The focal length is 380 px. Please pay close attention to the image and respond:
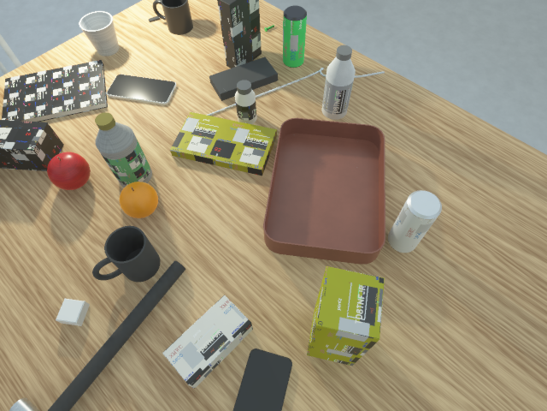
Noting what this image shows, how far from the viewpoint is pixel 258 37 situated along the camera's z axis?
939 millimetres

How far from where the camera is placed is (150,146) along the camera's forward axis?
0.836m

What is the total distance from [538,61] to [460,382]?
7.549 feet

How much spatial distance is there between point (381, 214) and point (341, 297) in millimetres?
289

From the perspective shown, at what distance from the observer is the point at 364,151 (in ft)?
2.679

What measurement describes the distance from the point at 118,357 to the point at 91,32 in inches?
29.43

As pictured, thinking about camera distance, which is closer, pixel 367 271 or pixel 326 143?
pixel 367 271

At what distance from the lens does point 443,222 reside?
732 mm

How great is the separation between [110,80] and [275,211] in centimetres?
55.2

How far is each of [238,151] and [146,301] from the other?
343mm

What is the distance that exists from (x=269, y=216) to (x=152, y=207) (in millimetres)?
220

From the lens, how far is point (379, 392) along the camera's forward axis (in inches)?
22.99

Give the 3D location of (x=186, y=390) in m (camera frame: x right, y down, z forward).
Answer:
(-0.133, 0.283, 0.589)

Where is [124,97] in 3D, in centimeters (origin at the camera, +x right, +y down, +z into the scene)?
(-35.0, -25.4, 90.4)

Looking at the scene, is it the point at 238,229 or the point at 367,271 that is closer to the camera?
the point at 367,271

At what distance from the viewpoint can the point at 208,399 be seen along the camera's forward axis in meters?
0.582

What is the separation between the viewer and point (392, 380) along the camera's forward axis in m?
0.592

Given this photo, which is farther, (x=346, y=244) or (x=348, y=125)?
(x=348, y=125)

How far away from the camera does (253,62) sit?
36.88 inches

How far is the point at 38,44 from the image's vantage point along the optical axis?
7.670ft

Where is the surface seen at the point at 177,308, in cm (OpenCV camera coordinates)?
(-16.3, 17.5, 65.4)
